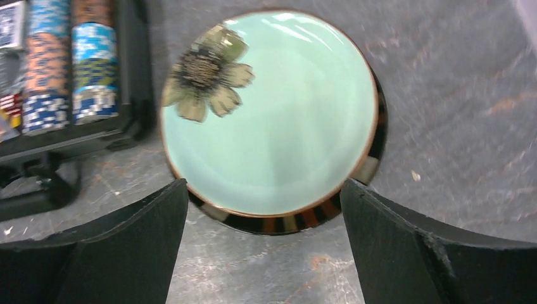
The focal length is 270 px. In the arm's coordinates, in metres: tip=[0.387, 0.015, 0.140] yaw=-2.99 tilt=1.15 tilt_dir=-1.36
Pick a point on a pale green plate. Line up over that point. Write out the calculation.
Pale green plate: pixel (269, 120)
Where the gripper would land: (281, 199)
Offset right in the picture ≈ -0.010 m
Offset up in the picture ≈ 0.074 m
Picture right, in the arm's axes = (cos(yaw), sin(yaw)) = (cos(-2.99), sin(-2.99)) = (-0.989, -0.151)
Picture up, in the arm's axes = (-sin(yaw), cos(yaw)) = (0.151, -0.989)
Move = offset right * picture right + offset up * picture up = -0.010 * (-0.989, -0.151) + 0.074 * (0.151, -0.989) = (0.021, -0.072) m
Goal = tip + move = (0.387, 0.015) + (0.021, -0.072) = (0.408, -0.057) m
Length of the move = sqrt(0.021^2 + (-0.072)^2) = 0.075 m
Lined up before moving (within 0.02 m)? 0.075 >= 0.02, so no
